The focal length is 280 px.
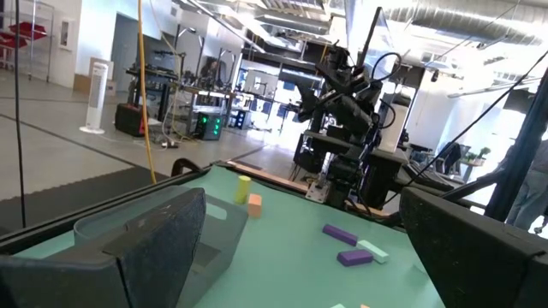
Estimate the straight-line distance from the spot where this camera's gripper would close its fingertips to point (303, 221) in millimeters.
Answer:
560

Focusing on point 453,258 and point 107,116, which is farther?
point 107,116

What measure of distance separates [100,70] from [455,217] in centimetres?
426.6

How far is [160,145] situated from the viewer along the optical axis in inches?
149.47

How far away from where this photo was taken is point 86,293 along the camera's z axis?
50mm

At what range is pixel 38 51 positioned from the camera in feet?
15.800

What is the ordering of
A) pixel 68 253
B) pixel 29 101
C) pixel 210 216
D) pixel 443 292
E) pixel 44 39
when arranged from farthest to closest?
pixel 44 39 > pixel 29 101 > pixel 210 216 > pixel 443 292 > pixel 68 253

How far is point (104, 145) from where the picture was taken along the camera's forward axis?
324.8 cm

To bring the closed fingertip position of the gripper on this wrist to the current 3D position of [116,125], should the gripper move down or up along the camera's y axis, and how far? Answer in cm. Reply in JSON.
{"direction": "up", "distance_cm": 46.9}

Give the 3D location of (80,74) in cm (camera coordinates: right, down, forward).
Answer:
(-344.3, -146.0, 484.0)

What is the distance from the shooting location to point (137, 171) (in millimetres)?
2803

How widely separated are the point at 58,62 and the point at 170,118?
2.346m

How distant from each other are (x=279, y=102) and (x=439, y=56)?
2706 millimetres

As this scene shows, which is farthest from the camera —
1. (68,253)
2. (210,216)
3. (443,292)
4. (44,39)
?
(44,39)

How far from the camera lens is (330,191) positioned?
0.769m

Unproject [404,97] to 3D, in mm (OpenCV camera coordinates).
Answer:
(557, -259, 1199)

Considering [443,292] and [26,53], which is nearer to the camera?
[443,292]

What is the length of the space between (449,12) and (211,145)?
3729 mm

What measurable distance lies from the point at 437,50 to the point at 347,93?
488.8cm

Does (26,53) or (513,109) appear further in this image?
(26,53)

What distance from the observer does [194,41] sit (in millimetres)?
4899

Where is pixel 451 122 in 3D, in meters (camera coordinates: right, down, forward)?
(3.005, -0.583, 4.714)

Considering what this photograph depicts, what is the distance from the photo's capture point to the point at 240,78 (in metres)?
5.122

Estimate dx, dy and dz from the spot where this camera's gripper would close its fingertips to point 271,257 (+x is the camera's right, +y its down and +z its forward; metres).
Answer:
(-0.019, 0.154, 0.365)

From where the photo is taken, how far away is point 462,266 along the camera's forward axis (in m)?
0.075

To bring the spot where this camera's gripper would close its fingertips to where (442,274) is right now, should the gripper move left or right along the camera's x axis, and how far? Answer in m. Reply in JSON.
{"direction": "right", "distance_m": 0.040}

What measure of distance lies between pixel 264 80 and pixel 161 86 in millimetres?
1705
